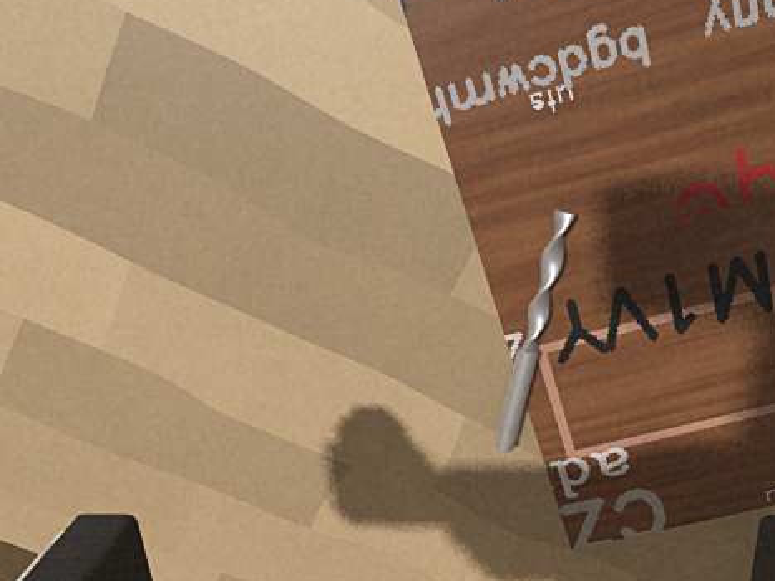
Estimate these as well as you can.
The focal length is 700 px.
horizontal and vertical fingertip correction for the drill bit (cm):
1.5 right, then 0.3 up
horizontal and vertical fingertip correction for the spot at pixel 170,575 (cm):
9.2 left, then 7.8 down
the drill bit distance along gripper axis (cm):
7.3
